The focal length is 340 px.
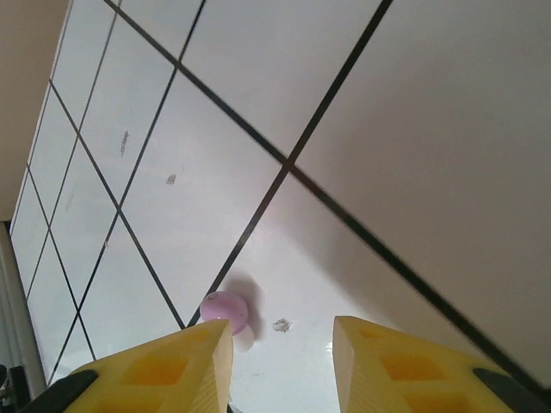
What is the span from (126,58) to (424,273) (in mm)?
225

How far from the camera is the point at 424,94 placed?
0.099 metres

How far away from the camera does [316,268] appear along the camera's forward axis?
120 millimetres

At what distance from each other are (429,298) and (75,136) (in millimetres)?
291

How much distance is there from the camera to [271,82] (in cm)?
13.8

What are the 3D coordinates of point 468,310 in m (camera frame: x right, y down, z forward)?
(0.051, 0.026, 0.089)

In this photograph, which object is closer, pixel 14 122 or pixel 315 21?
pixel 315 21

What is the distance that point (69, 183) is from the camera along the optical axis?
0.930 feet

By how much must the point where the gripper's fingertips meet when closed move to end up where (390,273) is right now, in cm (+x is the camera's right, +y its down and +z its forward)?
(3.3, -1.5, 1.0)

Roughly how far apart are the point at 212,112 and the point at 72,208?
0.183m

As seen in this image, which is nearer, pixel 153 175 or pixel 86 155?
pixel 153 175

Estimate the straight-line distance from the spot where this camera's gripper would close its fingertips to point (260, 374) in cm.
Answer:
5.3

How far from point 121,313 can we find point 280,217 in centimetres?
14.3

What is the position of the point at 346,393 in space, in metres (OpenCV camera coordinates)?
(0.016, 0.042, 0.077)

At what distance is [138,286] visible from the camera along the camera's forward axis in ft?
0.661

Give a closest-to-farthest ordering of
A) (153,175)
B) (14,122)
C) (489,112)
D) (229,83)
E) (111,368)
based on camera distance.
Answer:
(111,368) → (489,112) → (229,83) → (153,175) → (14,122)

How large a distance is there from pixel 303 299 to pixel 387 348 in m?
0.054

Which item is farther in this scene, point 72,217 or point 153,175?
point 72,217

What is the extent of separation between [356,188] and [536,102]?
51 mm

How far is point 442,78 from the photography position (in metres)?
0.096

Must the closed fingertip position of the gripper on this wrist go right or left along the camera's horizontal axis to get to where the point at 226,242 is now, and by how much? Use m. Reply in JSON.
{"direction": "left", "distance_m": 0.024}

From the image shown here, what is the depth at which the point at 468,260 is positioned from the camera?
0.089 metres

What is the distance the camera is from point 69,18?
303 millimetres

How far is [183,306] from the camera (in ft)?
0.561

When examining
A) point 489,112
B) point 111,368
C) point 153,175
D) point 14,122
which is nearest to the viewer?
point 111,368

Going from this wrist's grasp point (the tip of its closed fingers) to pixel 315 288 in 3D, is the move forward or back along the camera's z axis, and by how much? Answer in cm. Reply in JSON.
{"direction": "forward", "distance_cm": 2.7}

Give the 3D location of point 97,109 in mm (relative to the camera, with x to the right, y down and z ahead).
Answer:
(-133, -75, 253)
